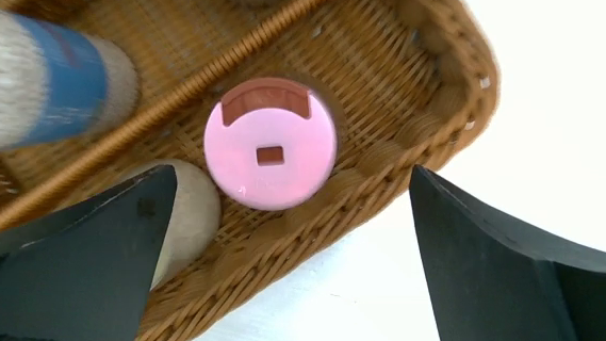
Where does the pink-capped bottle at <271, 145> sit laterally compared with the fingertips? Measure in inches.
0.3 in left
